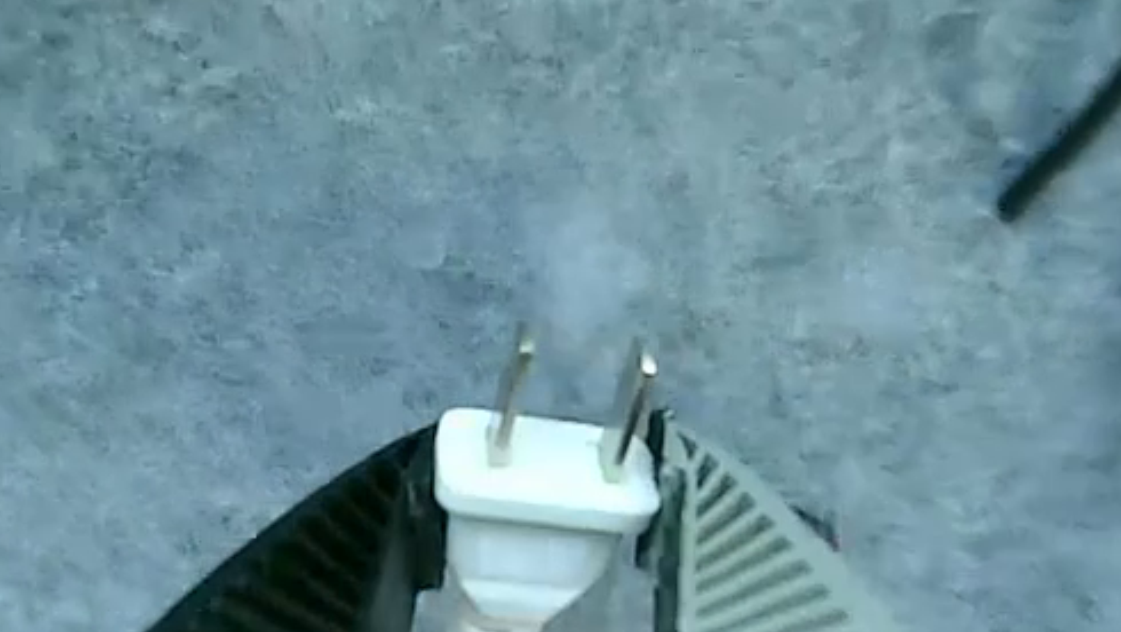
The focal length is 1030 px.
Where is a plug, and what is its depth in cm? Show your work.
Position in the image: (541, 495)
Edge pixels: (449, 518), (653, 514)
Size in the image = sqrt((653 - 449)^2 + (518 - 514)^2) = 204 px
Actual size: about 2.3 cm
Distance = focal length * actual size / size in the image = 1030 * 2.3 / 204 = 11.6 cm
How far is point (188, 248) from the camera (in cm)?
15.6
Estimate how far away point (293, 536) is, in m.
0.105
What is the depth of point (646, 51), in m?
0.145
